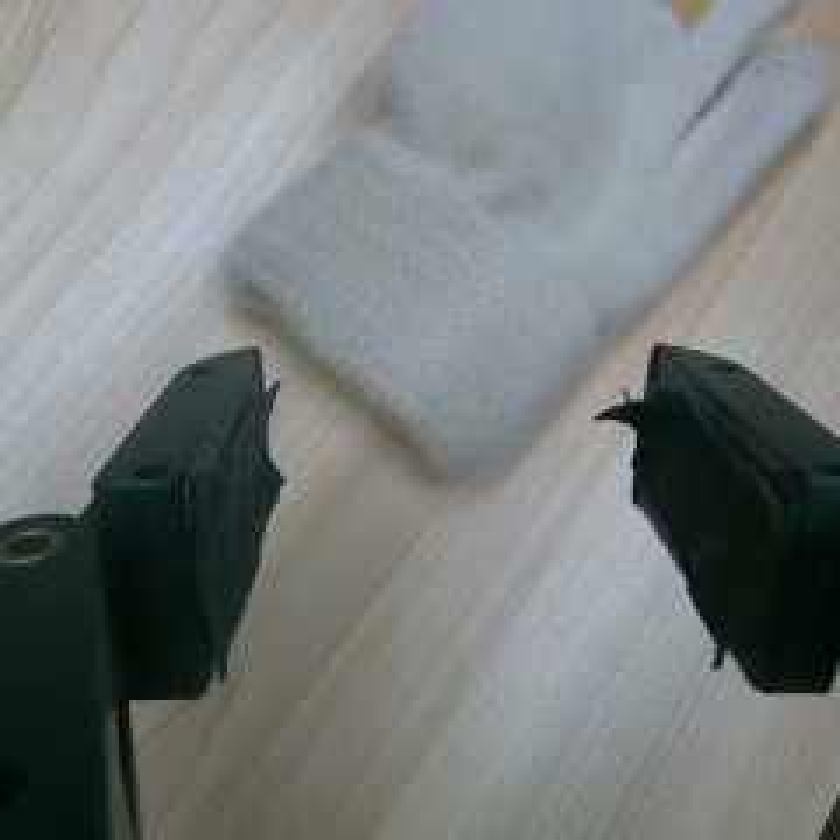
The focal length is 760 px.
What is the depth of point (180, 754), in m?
0.147
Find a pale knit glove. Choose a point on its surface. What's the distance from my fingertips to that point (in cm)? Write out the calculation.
Where the fingertips would meet: at (475, 463), depth ≈ 11.2 cm
Pale knit glove: at (491, 229), depth ≈ 17.0 cm
Forward = object depth − fingertip depth = 17.0 − 11.2 = 5.8 cm
Right of the fingertips ≈ 0.9 cm
Down from the fingertips ≈ -4.9 cm
Total distance = √(forward² + right² + down²) = √(5.8² + 0.9² + (-4.9)²) = 7.6 cm
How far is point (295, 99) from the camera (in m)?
0.191
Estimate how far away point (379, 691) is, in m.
0.156
